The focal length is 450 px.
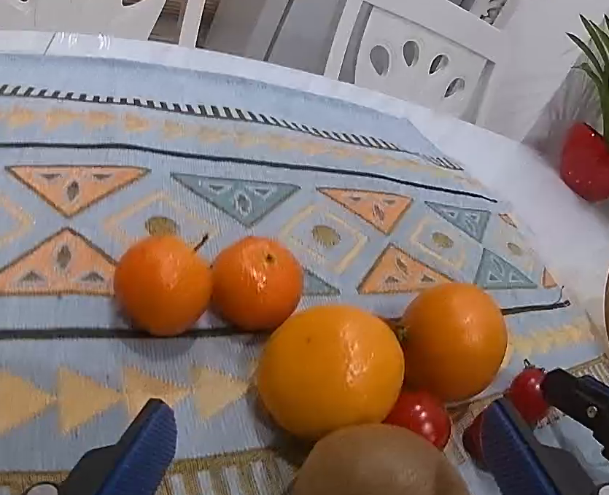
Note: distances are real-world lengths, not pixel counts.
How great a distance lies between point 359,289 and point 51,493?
0.687 feet

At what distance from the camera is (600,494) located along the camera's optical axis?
0.205 ft

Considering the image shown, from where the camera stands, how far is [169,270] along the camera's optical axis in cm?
16.9

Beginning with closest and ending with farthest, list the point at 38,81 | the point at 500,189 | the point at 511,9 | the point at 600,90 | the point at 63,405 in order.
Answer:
the point at 63,405
the point at 38,81
the point at 500,189
the point at 600,90
the point at 511,9

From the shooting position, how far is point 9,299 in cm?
16.4

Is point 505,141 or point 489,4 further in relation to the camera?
point 489,4

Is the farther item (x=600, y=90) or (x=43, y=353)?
(x=600, y=90)

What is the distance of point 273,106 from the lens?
0.410 m

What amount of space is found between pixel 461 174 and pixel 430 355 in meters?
0.302

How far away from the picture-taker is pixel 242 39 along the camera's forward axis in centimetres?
114.1

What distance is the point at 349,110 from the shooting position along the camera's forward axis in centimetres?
49.5

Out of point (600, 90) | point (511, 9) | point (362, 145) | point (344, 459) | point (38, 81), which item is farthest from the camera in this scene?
point (511, 9)

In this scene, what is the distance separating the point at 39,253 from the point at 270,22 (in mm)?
1044

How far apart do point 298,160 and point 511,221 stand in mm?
227

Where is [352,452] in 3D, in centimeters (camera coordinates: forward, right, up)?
(12.4, 1.4, -6.1)

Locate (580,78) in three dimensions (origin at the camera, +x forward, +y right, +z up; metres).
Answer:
(0.723, 0.532, 0.346)

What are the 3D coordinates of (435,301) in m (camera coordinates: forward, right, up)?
(0.202, 0.060, -0.024)

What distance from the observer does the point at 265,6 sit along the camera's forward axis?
102.3 cm

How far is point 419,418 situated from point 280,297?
0.079 metres

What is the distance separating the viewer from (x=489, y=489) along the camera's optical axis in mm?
185

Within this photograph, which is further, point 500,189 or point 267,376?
point 500,189

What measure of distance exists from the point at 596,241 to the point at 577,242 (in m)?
0.092

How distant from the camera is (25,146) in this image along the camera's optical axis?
23.0 centimetres
